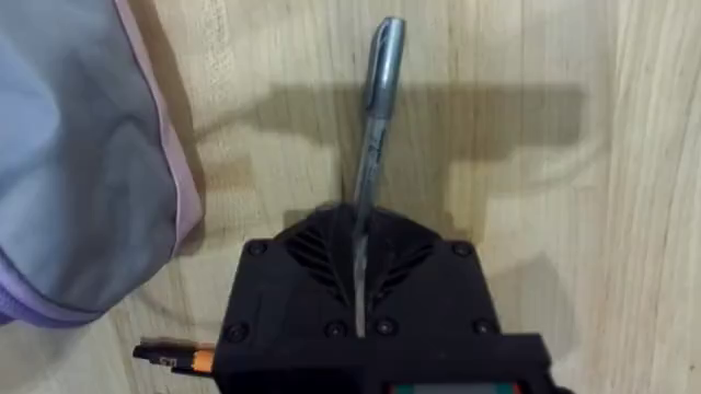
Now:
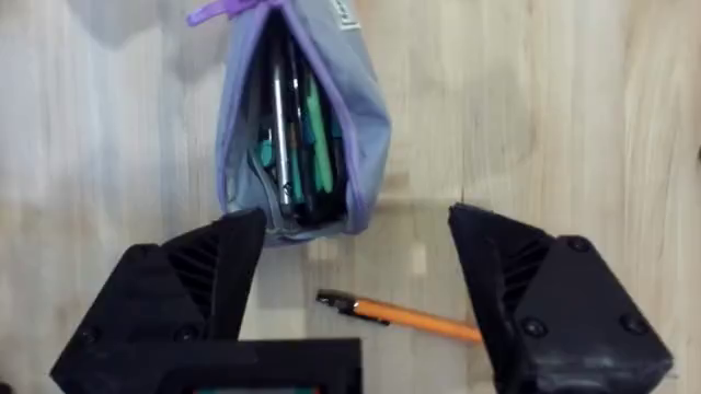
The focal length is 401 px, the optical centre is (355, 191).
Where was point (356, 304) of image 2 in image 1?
[196, 358]
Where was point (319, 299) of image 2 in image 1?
[137, 356]
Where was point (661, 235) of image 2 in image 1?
[667, 222]
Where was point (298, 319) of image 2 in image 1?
[122, 376]
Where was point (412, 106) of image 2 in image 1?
[239, 38]
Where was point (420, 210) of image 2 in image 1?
[277, 213]
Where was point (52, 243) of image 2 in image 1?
out of view
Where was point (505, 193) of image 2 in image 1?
[413, 175]
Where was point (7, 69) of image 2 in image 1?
out of view
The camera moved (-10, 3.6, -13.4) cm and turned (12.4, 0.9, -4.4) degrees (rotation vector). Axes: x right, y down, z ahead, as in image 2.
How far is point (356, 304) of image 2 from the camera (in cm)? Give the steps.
In image 1: (196, 358)
Lens distortion: small
With the camera's turn undone = (196, 358) rotated by (-12.4, -0.9, 4.4) degrees = (151, 458)
Parallax in x = 151 - 356 = -205 px
Pixels from centre = 151 - 355 = -204 px
Depth = (focal length × move right - pixels from centre × move ahead) / parallax = (401 × (-10) - (-204) × (-13.4)) / (-205) = (-4010 - 2733.6) / (-205) = -6743.6 / (-205) = 32.9 cm
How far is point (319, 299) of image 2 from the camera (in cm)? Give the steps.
In image 1: (137, 356)
Lens distortion: small
With the camera's turn undone = (137, 356) rotated by (-12.4, -0.9, 4.4) degrees = (84, 451)
Parallax in x = 84 - 319 = -235 px
Pixels from centre = 84 - 355 = -271 px
Depth = (focal length × move right - pixels from centre × move ahead) / parallax = (401 × (-10) - (-271) × (-13.4)) / (-235) = (-4010 - 3631.4) / (-235) = -7641.4 / (-235) = 32.5 cm
